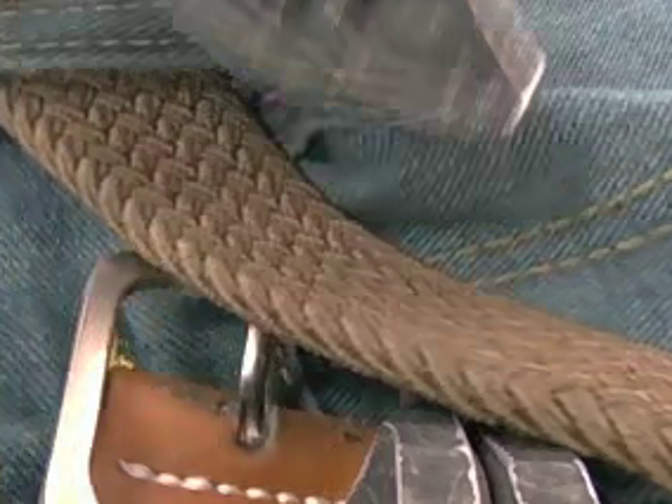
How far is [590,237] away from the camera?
0.407ft

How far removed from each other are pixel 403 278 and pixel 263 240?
1.6 centimetres

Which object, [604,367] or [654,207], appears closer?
[604,367]

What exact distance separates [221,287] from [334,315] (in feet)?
0.042

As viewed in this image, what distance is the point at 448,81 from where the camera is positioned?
10.8cm

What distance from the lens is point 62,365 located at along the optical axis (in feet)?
0.387

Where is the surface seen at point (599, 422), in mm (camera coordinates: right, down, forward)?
(25, 16, 86)

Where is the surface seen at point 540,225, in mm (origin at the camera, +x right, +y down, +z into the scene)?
(28, -3, 126)

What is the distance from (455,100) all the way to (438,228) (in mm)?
24

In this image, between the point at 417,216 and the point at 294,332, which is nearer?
the point at 294,332

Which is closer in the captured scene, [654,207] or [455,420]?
[455,420]

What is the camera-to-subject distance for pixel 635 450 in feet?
0.274

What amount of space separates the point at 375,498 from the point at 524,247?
56mm

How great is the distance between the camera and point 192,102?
11.6 centimetres

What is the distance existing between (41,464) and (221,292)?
30mm

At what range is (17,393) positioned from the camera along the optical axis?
115 millimetres

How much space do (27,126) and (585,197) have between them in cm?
7.2

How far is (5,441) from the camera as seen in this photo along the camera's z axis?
0.364ft

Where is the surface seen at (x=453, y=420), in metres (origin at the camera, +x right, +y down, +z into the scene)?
(0.012, 0.017, 0.093)

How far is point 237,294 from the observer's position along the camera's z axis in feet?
0.339

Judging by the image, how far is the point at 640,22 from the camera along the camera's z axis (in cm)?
16.8
